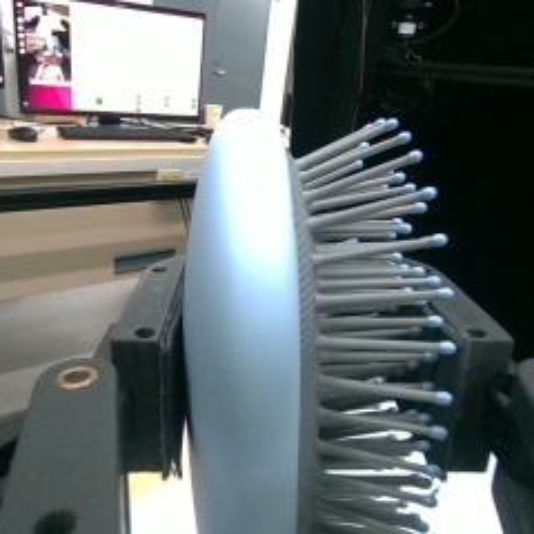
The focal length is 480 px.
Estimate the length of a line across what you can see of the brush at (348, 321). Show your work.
True size ≈ 4.7 cm
Endpoints: (183, 321), (441, 321)
Apparent size = 441 − 183 = 258 px
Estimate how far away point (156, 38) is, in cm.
160.6
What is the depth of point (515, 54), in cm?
108.4
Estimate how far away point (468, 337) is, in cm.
8.2
